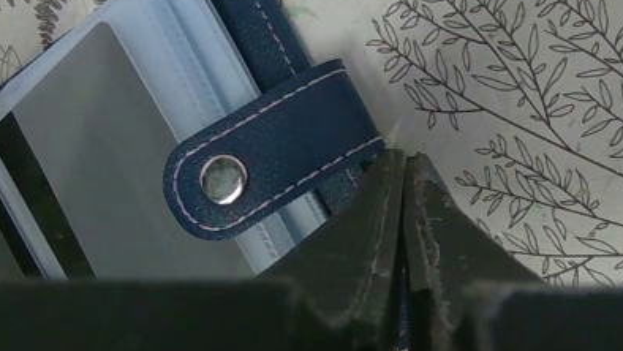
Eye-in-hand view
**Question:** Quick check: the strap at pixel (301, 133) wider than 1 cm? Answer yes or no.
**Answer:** yes

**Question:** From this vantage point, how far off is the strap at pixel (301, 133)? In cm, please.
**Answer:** 13.8 cm

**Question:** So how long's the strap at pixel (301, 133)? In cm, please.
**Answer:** 4.3 cm

